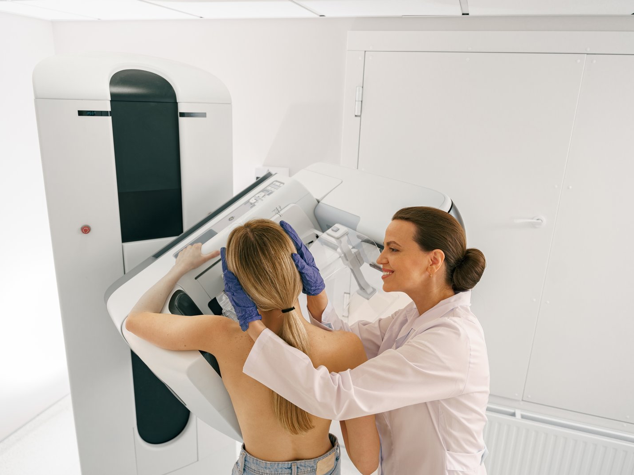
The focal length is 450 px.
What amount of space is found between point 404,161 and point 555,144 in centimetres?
61

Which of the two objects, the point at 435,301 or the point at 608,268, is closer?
the point at 435,301

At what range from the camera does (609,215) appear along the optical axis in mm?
1839

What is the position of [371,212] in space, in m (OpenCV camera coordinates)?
(0.15, -0.07, 1.27)

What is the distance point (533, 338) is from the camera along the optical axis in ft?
6.73

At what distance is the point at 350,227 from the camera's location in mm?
1277

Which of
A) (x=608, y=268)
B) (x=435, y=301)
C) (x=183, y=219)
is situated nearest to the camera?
(x=435, y=301)

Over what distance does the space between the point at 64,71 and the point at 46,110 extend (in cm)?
12

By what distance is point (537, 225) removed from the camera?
191 cm

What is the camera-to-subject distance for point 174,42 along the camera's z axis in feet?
7.38

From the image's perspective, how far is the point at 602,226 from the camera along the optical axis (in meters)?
1.86

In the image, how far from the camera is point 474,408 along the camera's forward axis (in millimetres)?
1119

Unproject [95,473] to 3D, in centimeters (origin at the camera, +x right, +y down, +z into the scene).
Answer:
(-75, 80, 154)

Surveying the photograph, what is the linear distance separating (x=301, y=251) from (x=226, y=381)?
0.37 metres

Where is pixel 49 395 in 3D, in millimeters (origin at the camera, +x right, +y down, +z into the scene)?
(-1571, 926, 2663)

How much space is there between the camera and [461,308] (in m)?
1.15

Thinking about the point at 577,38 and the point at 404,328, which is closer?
the point at 404,328

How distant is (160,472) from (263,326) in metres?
0.98

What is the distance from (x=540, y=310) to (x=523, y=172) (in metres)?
0.63

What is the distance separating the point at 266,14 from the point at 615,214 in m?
1.66

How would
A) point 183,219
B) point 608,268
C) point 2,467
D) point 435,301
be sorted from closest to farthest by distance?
point 435,301
point 183,219
point 608,268
point 2,467

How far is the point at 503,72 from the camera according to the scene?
1.80 metres

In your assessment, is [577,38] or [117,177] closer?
[117,177]
